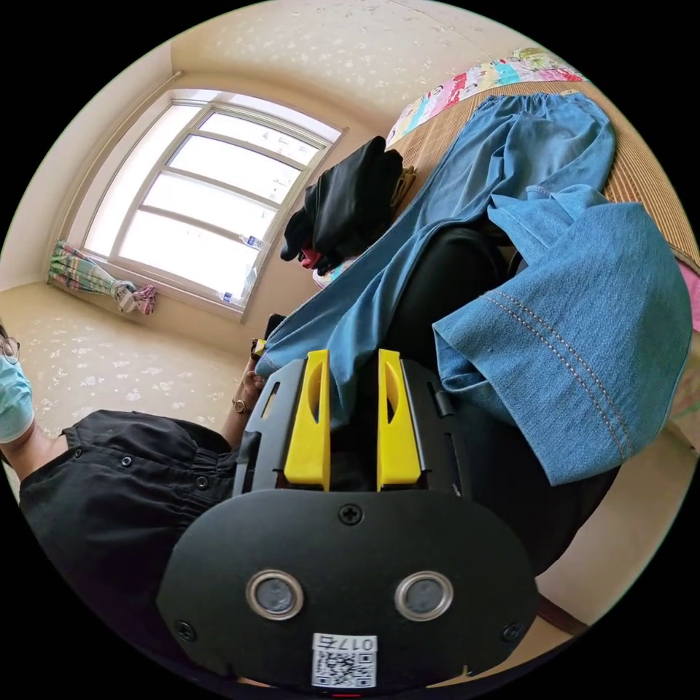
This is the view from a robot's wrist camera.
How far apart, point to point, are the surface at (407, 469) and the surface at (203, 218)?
213.3cm
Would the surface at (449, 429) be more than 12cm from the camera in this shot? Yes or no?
No
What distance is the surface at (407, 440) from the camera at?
6.9cm
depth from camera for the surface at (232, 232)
137.9cm
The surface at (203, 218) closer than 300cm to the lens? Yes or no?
Yes
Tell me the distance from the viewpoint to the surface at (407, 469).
6.0cm
